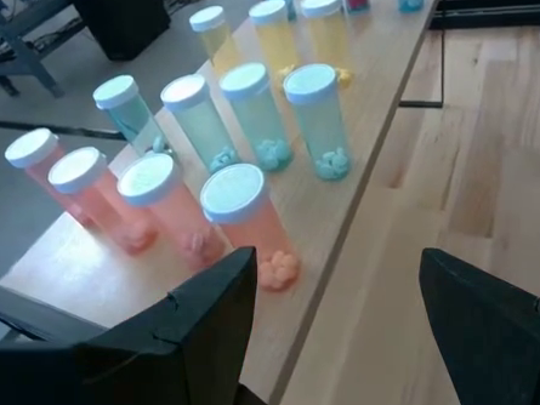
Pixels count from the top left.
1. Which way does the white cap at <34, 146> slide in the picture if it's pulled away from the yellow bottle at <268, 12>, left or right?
left
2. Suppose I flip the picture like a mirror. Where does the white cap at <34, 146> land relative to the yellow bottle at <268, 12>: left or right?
right
